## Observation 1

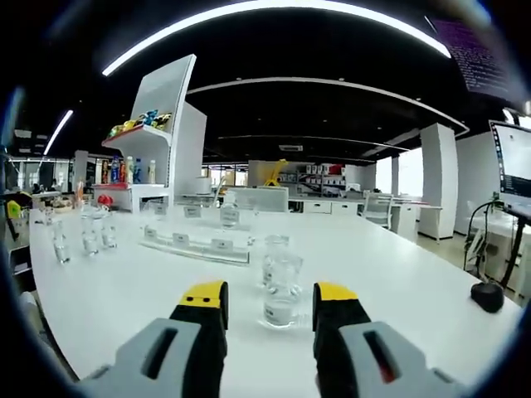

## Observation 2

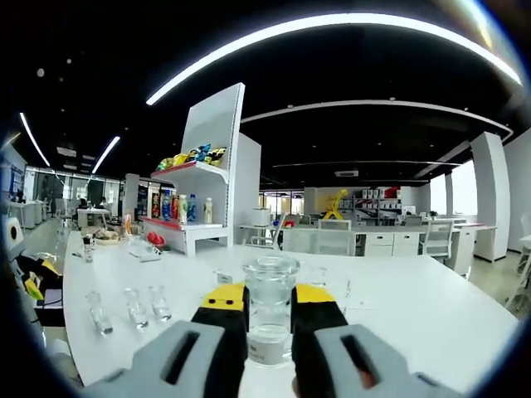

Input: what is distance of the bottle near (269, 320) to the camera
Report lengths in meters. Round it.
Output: 0.1
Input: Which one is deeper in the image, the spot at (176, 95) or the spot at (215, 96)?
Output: spot at (176, 95)
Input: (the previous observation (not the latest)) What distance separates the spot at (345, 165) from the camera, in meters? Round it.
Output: 5.5
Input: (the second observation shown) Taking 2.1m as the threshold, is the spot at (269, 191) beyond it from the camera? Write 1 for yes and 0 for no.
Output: 1
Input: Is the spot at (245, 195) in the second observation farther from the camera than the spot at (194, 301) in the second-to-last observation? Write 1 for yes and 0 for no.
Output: 1
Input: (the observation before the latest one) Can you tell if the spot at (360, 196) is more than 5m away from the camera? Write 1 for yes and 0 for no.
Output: 0
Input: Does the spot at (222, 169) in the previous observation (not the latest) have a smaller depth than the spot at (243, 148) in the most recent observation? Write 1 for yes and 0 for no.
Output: 0
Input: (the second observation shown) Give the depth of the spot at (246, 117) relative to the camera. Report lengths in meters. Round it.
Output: 3.1
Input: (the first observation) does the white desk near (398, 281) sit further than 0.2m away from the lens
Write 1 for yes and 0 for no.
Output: 1
